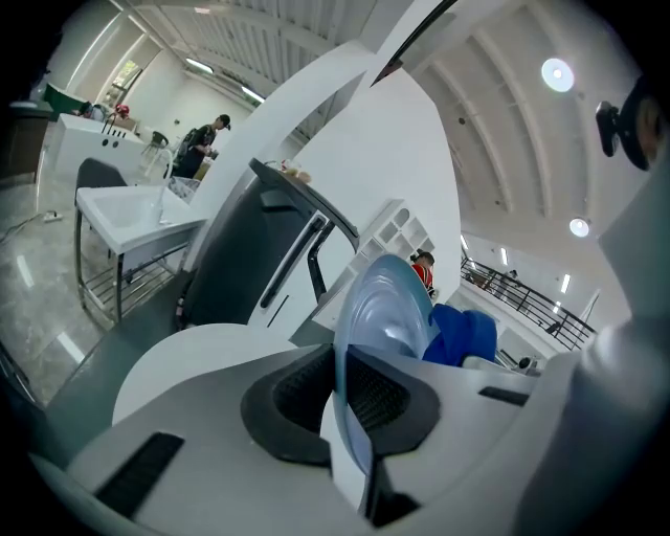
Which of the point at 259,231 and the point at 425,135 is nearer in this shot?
the point at 259,231

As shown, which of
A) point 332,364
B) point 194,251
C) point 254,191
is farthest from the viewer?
point 194,251

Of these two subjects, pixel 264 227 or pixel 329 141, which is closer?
pixel 264 227

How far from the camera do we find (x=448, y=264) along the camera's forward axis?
2768 millimetres

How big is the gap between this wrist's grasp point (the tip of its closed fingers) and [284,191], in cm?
64.2

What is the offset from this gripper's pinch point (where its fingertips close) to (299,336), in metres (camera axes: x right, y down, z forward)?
(-0.398, 0.694, 1.509)

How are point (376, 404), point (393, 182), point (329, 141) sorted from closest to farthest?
point (376, 404) → point (329, 141) → point (393, 182)

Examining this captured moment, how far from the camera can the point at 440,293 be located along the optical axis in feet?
9.84

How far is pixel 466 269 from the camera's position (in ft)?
16.05

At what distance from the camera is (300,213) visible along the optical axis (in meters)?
0.65

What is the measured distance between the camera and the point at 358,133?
166.5 cm

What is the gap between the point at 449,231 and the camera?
2.50 meters

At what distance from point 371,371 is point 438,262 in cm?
322.6

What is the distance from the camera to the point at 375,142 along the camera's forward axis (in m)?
1.74

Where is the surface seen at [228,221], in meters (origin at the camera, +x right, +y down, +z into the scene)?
(-0.475, -0.208, 0.610)

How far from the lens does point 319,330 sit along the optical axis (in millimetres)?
1855

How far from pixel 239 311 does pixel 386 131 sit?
2.60 metres

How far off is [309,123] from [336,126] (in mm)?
1925

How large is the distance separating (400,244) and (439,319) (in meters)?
2.31

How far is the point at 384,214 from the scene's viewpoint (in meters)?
2.03

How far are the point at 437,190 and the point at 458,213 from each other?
28.06 inches

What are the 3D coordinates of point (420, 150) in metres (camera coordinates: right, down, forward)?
(1.258, -1.758, 1.867)

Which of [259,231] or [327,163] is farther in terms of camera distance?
[327,163]

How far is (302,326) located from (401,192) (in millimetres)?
2233

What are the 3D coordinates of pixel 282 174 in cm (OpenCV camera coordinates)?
(-23.1, -40.6, 60.6)

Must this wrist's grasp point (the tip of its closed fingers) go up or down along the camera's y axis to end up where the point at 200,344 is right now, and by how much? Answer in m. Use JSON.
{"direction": "down", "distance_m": 0.099}

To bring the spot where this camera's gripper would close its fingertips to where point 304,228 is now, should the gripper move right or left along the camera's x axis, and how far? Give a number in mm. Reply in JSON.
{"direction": "left", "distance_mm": 148}
